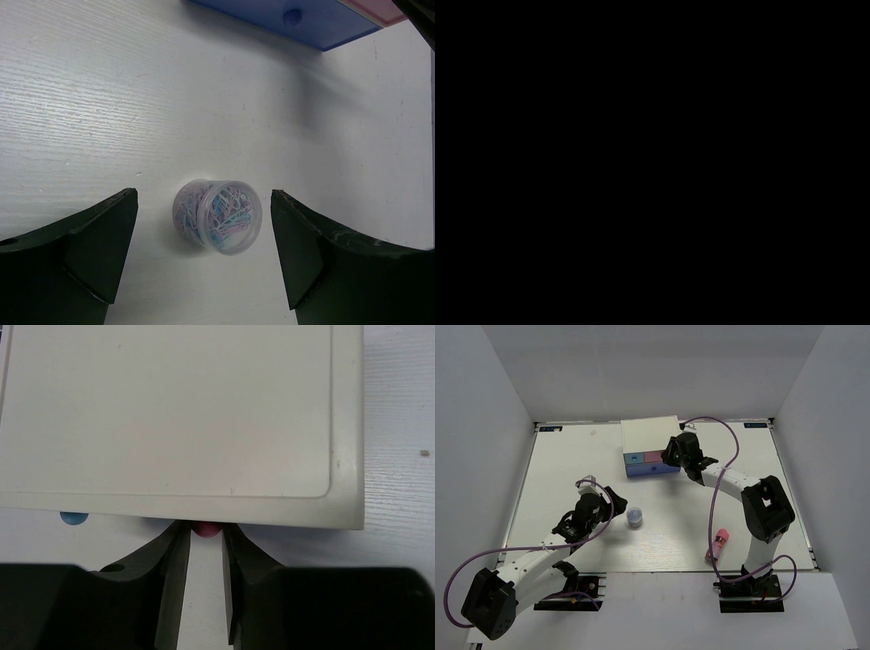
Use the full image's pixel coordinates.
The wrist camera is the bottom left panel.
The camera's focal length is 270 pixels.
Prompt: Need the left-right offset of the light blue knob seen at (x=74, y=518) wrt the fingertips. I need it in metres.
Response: left: 0.097

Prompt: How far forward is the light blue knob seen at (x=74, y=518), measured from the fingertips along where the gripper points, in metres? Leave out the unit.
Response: 0.022

